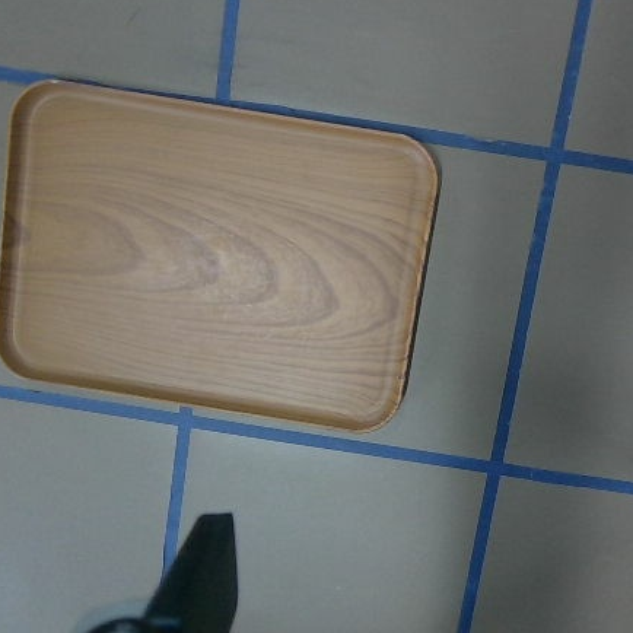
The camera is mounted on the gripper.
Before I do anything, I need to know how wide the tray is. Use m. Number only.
0.313

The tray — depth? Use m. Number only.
0.506

